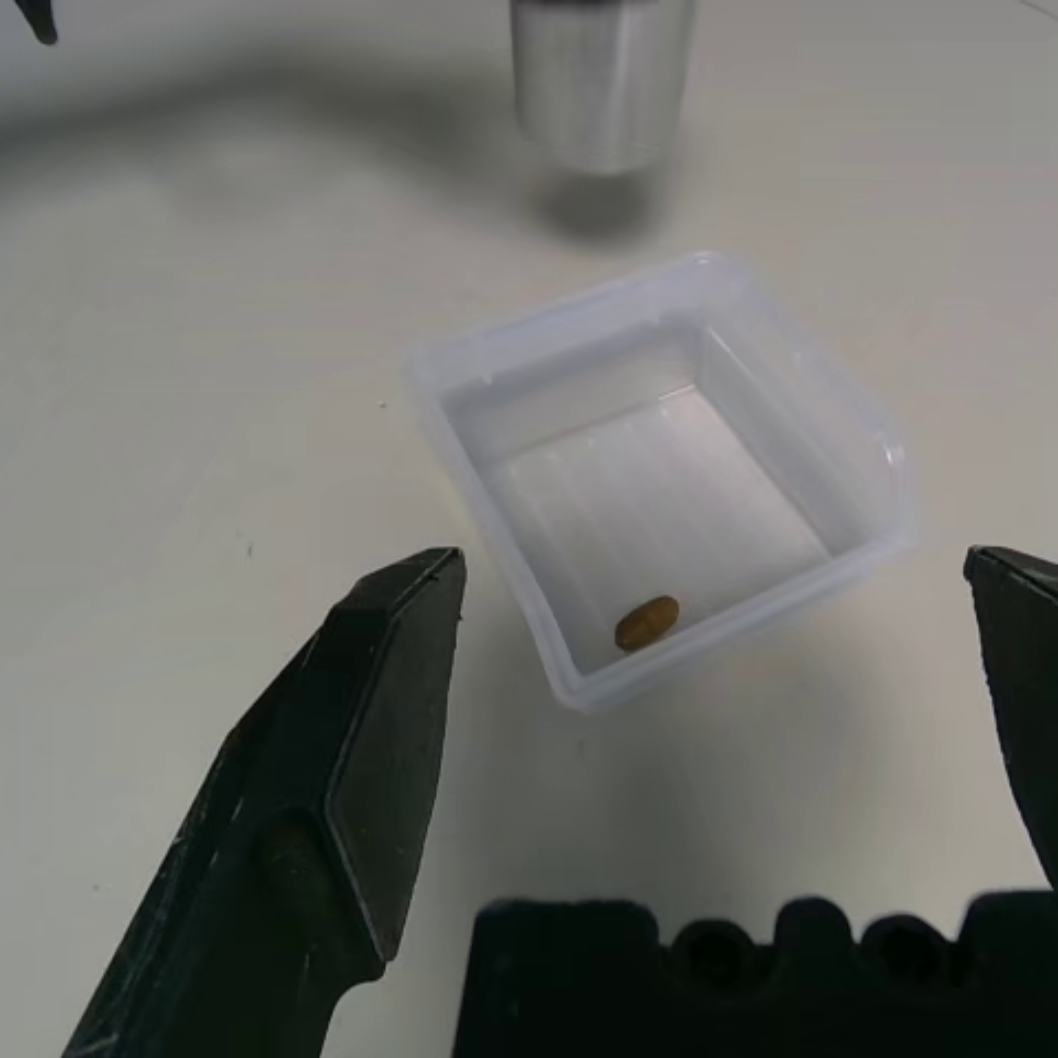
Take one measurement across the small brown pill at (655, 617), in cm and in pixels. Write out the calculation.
True size ≈ 2.0 cm
Endpoints: (615, 644), (678, 602)
Size in the image = √((678 − 615)² + (644 − 602)²) = 76 px
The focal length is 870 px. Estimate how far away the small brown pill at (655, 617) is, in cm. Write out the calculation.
Depth = focal length × true size / size in the image = 870 × 2.0 / 76 = 22.9 cm
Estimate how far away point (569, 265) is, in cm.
35.0
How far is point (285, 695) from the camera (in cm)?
8.6
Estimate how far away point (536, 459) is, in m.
0.277
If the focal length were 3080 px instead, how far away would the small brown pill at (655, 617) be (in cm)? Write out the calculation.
Depth = focal length × true size / size in the image = 3080 × 2.0 / 76 = 81.1 cm
